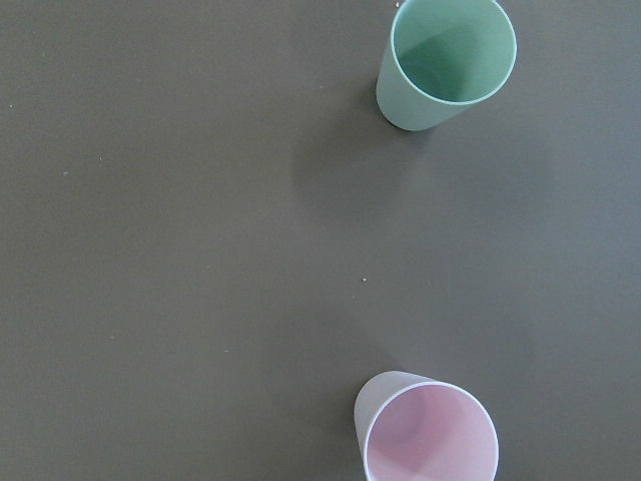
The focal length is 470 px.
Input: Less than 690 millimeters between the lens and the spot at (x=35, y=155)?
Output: Yes.
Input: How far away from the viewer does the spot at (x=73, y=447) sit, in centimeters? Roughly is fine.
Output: About 31 centimeters.
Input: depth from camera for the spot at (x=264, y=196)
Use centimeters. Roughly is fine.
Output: About 34 centimeters.
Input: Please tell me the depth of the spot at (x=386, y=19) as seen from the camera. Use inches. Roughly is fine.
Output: About 14 inches.
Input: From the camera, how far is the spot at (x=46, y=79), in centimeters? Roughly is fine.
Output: About 32 centimeters.
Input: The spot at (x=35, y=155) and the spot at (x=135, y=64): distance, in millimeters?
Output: About 94 millimeters.
